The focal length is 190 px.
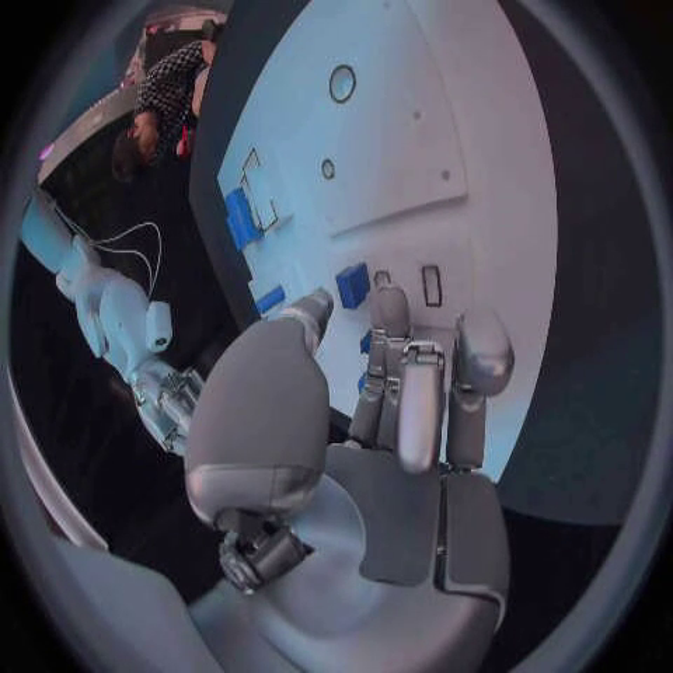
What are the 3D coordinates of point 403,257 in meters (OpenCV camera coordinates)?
(0.044, -0.044, 0.122)

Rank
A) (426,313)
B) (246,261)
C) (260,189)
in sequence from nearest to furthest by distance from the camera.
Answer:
(426,313), (260,189), (246,261)

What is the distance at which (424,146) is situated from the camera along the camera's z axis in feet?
0.260

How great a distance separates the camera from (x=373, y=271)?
14.3 centimetres

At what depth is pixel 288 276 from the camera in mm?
229

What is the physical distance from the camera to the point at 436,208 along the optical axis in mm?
96

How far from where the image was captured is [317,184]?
0.451 ft

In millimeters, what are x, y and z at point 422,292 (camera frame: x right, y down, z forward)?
(58, -25, 123)

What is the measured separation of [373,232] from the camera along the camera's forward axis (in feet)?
0.430

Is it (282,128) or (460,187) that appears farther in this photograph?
(282,128)

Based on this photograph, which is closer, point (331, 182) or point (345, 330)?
point (331, 182)

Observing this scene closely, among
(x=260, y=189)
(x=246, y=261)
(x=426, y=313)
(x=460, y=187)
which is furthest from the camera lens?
(x=246, y=261)

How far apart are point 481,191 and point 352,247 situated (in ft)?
0.329

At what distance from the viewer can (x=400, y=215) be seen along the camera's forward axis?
0.372ft

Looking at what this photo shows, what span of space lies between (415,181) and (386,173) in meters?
0.020

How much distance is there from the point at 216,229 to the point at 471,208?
1.512 feet

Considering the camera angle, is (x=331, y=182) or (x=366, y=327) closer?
(x=331, y=182)

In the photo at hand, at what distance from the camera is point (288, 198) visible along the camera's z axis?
168 mm

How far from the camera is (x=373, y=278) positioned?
5.73 inches

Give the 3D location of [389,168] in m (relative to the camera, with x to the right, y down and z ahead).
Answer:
(0.031, -0.083, 0.098)

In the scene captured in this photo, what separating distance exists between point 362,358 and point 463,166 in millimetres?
170

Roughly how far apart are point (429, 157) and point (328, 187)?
3.10 inches
